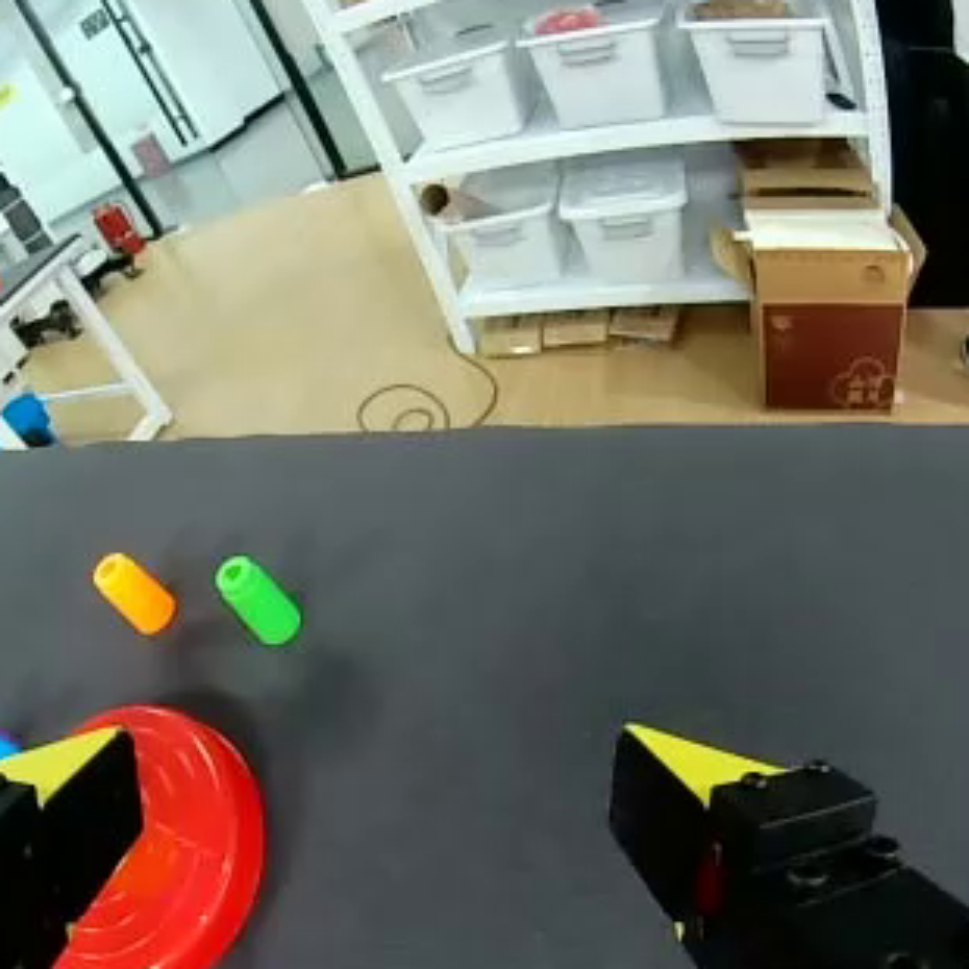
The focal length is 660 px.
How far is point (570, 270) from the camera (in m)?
1.637
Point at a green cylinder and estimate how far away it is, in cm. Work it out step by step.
Position in the image: (242, 582)
Edges: (222, 564), (293, 635)
Apparent span = √((293 - 222)² + (635 - 564)²) = 100 px
True span ≈ 5.8 cm
Depth = focal length · true span / apparent span = 660 · 5.8 / 100 = 38.3 cm
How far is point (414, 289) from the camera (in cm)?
222.7
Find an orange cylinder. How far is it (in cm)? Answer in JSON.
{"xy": [126, 582], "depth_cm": 40.6}
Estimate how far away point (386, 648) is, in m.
0.355
